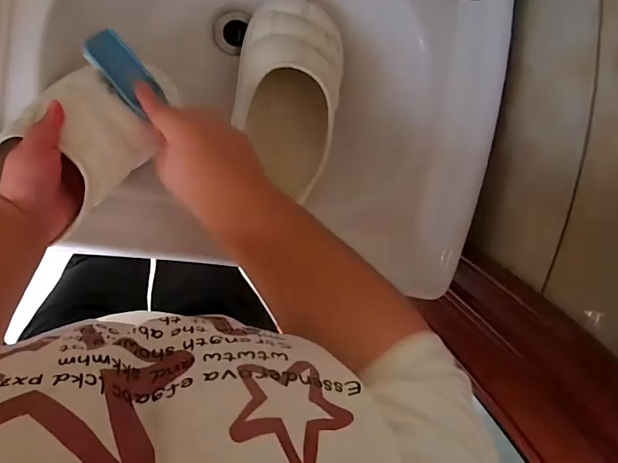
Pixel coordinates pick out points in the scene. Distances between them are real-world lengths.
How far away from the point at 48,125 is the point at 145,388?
0.25 meters

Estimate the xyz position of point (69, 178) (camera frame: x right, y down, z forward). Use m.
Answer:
(-0.212, -0.053, 0.363)

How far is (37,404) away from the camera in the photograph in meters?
0.18

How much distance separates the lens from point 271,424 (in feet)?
0.70

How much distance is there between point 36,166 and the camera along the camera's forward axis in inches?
13.06

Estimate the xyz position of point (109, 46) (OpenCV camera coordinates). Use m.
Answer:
(-0.183, -0.189, 0.385)

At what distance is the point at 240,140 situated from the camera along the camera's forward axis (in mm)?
375

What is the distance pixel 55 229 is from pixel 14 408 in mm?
222

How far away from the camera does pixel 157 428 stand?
0.693ft

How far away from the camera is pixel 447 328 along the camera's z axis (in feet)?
2.20

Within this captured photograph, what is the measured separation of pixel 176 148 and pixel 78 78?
0.443 feet

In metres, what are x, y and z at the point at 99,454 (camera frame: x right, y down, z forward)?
(-0.097, 0.108, 0.180)

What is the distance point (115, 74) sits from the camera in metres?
0.39

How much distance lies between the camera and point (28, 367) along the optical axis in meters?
0.21

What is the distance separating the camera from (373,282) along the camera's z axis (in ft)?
1.19
